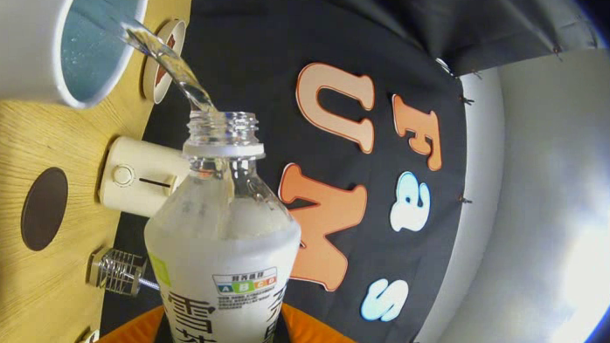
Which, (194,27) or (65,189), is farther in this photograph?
(194,27)

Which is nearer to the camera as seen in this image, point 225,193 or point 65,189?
point 225,193

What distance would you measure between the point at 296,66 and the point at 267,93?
0.154 metres

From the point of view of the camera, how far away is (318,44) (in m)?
0.866

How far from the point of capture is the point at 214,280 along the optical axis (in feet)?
0.259

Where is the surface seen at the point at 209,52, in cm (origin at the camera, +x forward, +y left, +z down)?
(70.2, 24.2, -38.4)

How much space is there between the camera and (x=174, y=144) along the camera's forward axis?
624mm

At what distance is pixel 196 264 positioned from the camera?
7.7cm

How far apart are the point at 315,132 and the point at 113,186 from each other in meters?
0.574

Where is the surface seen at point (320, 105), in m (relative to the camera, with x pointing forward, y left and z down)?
(0.825, -0.052, -0.221)

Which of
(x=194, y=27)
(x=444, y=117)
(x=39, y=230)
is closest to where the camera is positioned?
(x=39, y=230)

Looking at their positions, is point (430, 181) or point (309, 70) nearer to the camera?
point (309, 70)

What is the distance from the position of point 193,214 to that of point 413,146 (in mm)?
1047

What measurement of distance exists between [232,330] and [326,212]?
694mm

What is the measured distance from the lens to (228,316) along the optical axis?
0.281ft

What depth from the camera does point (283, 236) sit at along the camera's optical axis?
89 mm

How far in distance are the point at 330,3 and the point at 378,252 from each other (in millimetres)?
1017

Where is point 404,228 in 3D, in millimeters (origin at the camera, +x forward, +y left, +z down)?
(953, -359, 216)

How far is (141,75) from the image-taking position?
15.48 inches

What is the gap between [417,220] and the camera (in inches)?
39.30

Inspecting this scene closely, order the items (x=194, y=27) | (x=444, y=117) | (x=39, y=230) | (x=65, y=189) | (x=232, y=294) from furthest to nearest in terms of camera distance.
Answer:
(x=444, y=117) → (x=194, y=27) → (x=65, y=189) → (x=39, y=230) → (x=232, y=294)

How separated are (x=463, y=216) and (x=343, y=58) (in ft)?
3.253

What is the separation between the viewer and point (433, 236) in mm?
1067
